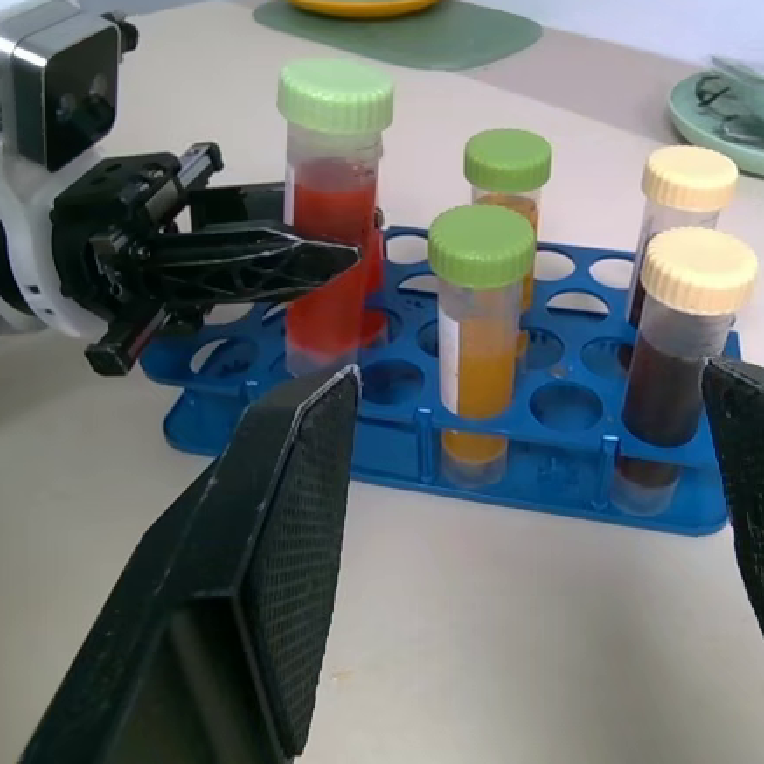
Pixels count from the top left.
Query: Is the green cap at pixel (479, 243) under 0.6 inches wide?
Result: Nope
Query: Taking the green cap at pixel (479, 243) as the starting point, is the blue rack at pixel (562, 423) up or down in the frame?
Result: Down
